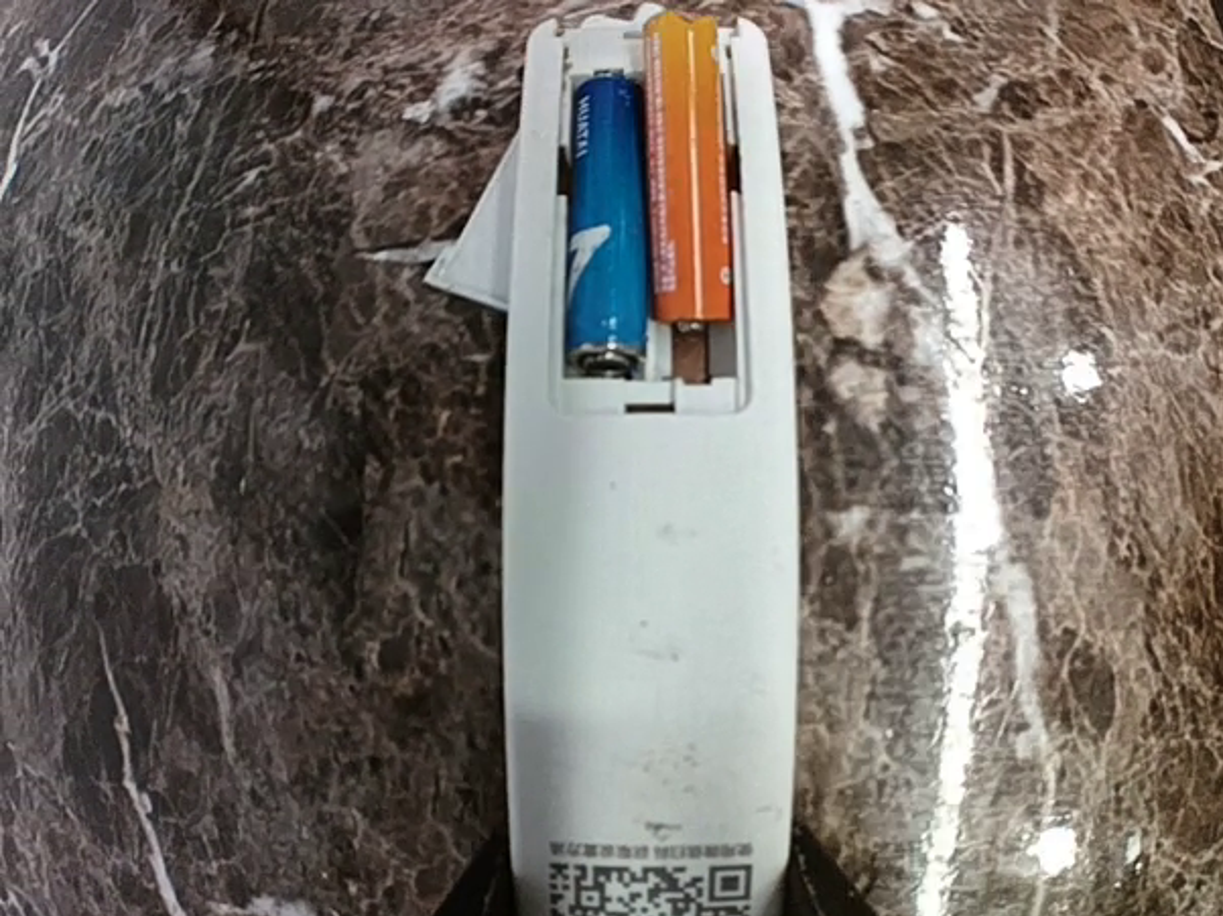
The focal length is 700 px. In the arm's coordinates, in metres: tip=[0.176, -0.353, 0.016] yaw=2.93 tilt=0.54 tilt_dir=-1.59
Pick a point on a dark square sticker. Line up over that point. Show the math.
Dark square sticker: pixel (651, 906)
Where the gripper would land: (650, 859)
Gap right in the image ~ 0.001 m
Gap up in the image ~ -0.001 m
Image right, in the arm's axes = (cos(yaw), sin(yaw)) = (cos(2.93), sin(2.93)) = (-0.978, 0.210)
Image up, in the arm's axes = (-sin(yaw), cos(yaw)) = (-0.210, -0.978)
Move = gap right * image right + gap up * image up = 0.001 * (-0.978, 0.210) + (-0.001) * (-0.210, -0.978) = (-0.001, 0.001) m
New position = tip + move = (0.176, -0.353) + (-0.001, 0.001) = (0.175, -0.352) m
Length of the move = sqrt((-0.001)**2 + 0.001**2) = 0.001 m
Lined up before the move (within 0.02 m)? 0.001 < 0.02, so yes
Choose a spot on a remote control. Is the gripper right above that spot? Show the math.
Remote control: pixel (651, 612)
Where the gripper would land: (650, 859)
Gap right in the image ~ 0.002 m
Gap up in the image ~ 0.037 m
Image right, in the arm's axes = (cos(yaw), sin(yaw)) = (cos(2.93), sin(2.93)) = (-0.978, 0.210)
Image up, in the arm's axes = (-sin(yaw), cos(yaw)) = (-0.210, -0.978)
Move = gap right * image right + gap up * image up = 0.002 * (-0.978, 0.210) + 0.037 * (-0.210, -0.978) = (-0.010, -0.036) m
New position = tip + move = (0.176, -0.353) + (-0.010, -0.036) = (0.166, -0.389) m
Length of the move = sqrt((-0.010)**2 + (-0.036)**2) = 0.037 m
Lined up (within 0.02 m)? 0.037 >= 0.02, so no
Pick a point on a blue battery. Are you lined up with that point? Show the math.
Blue battery: pixel (606, 226)
Where the gripper would land: (650, 859)
Gap right in the image ~ -0.002 m
Gap up in the image ~ 0.085 m
Image right, in the arm's axes = (cos(yaw), sin(yaw)) = (cos(2.93), sin(2.93)) = (-0.978, 0.210)
Image up, in the arm's axes = (-sin(yaw), cos(yaw)) = (-0.210, -0.978)
Move = gap right * image right + gap up * image up = -0.002 * (-0.978, 0.210) + 0.085 * (-0.210, -0.978) = (-0.016, -0.084) m
New position = tip + move = (0.176, -0.353) + (-0.016, -0.084) = (0.160, -0.437) m
Length of the move = sqrt((-0.016)**2 + (-0.084)**2) = 0.086 m
Lined up (within 0.02 m)? 0.086 >= 0.02, so no
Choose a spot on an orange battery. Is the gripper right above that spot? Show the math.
Orange battery: pixel (689, 171)
Where the gripper would land: (650, 859)
Gap right in the image ~ 0.009 m
Gap up in the image ~ 0.092 m
Image right, in the arm's axes = (cos(yaw), sin(yaw)) = (cos(2.93), sin(2.93)) = (-0.978, 0.210)
Image up, in the arm's axes = (-sin(yaw), cos(yaw)) = (-0.210, -0.978)
Move = gap right * image right + gap up * image up = 0.009 * (-0.978, 0.210) + 0.092 * (-0.210, -0.978) = (-0.028, -0.088) m
New position = tip + move = (0.176, -0.353) + (-0.028, -0.088) = (0.148, -0.441) m
Length of the move = sqrt((-0.028)**2 + (-0.088)**2) = 0.092 m
Lined up (within 0.02 m)? 0.092 >= 0.02, so no
